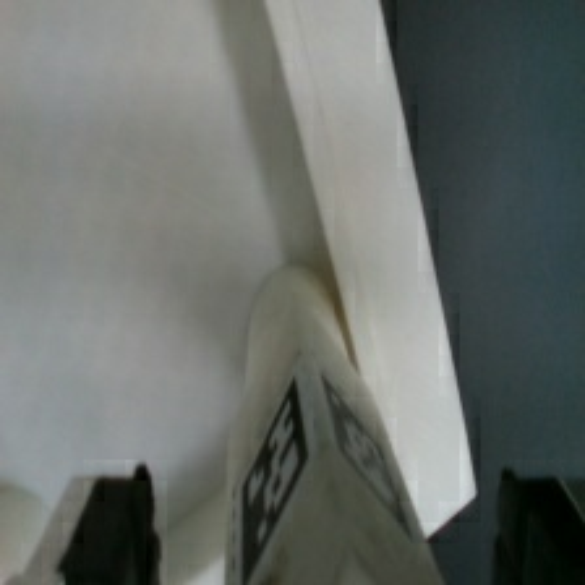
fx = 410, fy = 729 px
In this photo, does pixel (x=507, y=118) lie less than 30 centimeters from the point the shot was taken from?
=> Yes.
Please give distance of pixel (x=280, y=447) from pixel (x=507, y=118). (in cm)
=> 11
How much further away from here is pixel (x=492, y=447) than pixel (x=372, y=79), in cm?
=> 6
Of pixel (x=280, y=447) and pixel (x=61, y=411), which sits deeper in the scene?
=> pixel (x=61, y=411)
